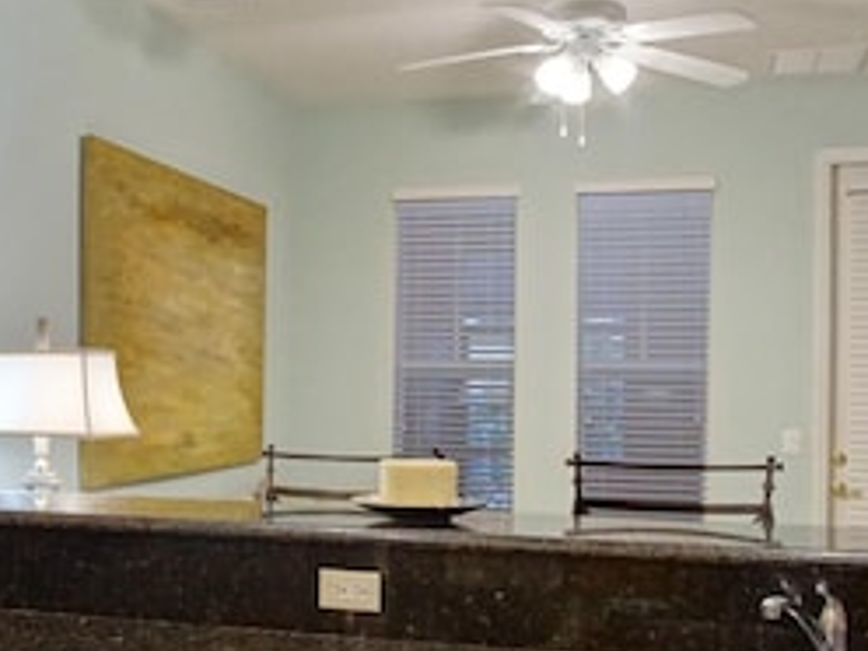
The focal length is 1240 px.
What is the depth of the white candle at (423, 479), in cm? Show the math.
Edge pixels: (378, 482), (460, 483)
Physical size: about 15.7 cm
Size in pixels = sqrt((460 - 378)^2 + (483 - 482)^2) = 82 px
Distance = focal length * physical size / size in pixels = 1240 * 15.7 / 82 = 237.4 cm
